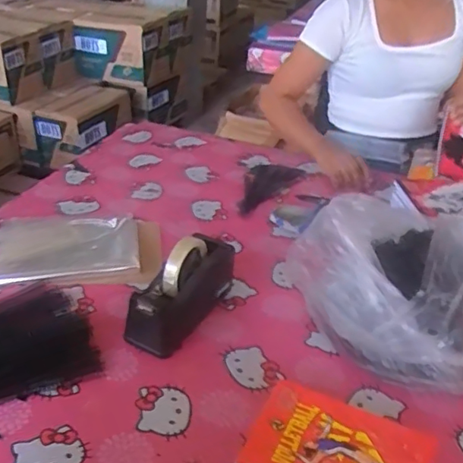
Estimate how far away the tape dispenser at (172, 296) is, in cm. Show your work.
Edge pixels: (224, 241), (133, 346)
Real size ~ 21.2 cm
Size in the image = sqrt((224 - 133)**2 + (346 - 241)**2) = 139 px
Focal length ~ 540 px
Distance = focal length * real size / size in the image = 540 * 21.2 / 139 = 82.4 cm
